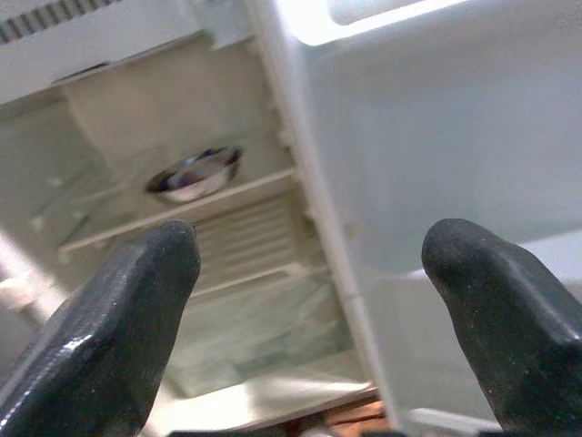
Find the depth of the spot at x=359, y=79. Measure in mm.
roughly 277 mm
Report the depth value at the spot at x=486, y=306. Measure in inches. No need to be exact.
roughly 3 in
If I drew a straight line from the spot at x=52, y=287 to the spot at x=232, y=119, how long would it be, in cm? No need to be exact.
roughly 45 cm
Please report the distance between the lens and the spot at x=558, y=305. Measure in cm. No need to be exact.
roughly 6 cm
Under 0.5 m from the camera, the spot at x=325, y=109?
yes
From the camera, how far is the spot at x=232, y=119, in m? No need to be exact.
roughly 0.78 m
